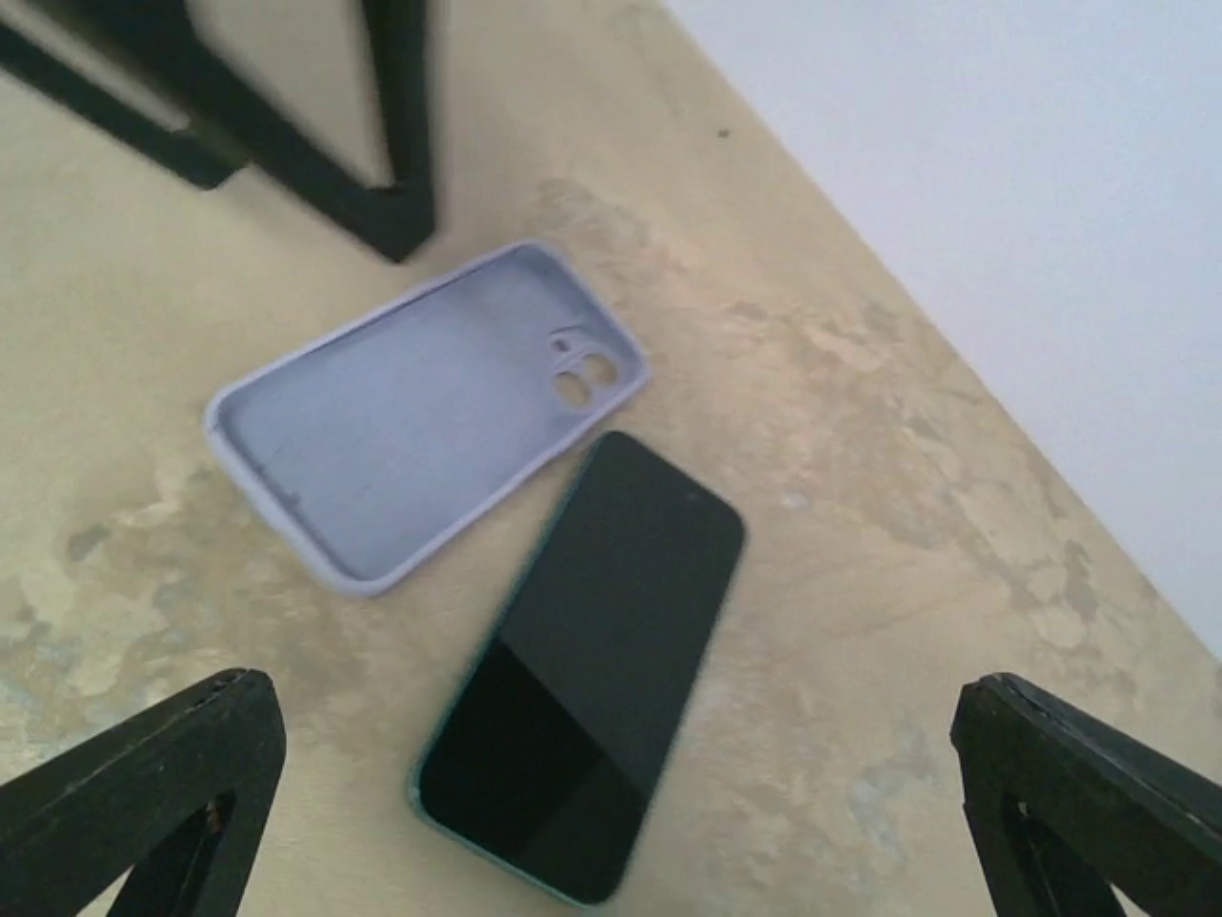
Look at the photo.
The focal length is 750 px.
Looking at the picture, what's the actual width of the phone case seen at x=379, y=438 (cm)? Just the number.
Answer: 7.8
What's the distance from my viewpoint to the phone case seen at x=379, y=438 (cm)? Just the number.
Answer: 24.0
